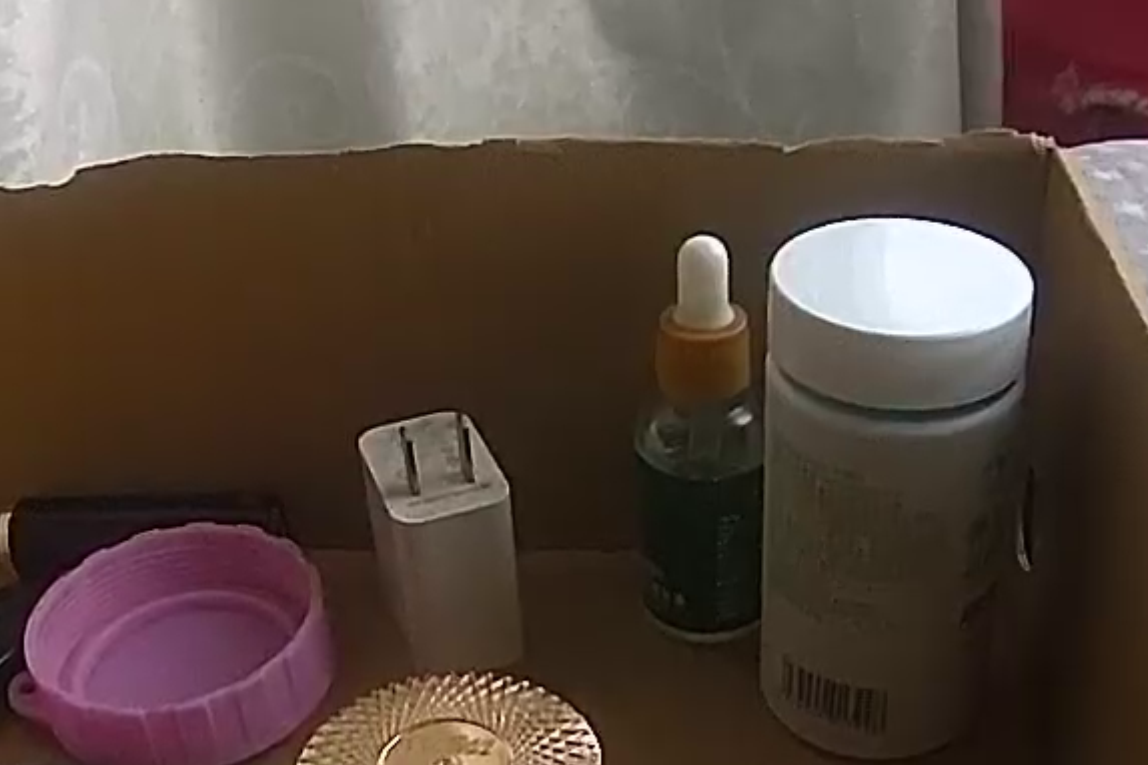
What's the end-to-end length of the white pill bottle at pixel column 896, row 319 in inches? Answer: 4.5 inches
